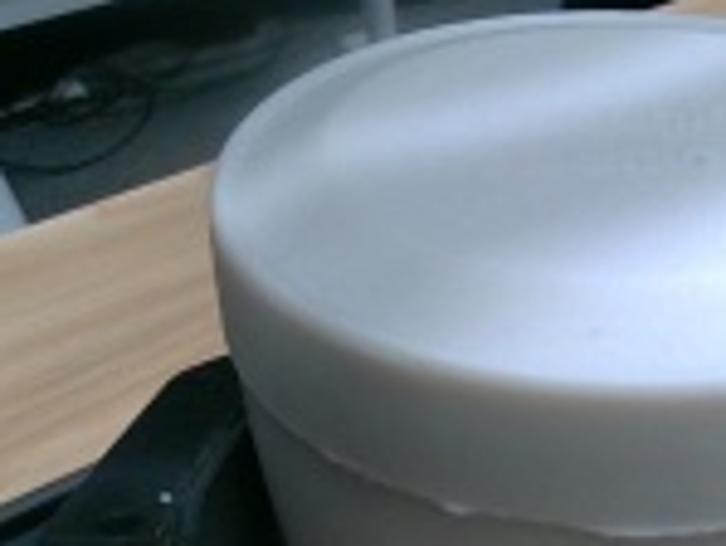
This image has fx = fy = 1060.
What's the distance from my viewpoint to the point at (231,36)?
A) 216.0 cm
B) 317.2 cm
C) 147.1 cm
A
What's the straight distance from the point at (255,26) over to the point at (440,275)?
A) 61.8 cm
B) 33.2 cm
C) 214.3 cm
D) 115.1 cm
C
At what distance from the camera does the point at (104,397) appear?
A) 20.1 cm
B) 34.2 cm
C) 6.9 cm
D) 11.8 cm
B
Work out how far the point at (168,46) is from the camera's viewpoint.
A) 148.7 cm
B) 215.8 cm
B
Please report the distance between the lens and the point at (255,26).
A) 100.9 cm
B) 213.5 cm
B
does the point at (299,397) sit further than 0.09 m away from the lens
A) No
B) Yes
A
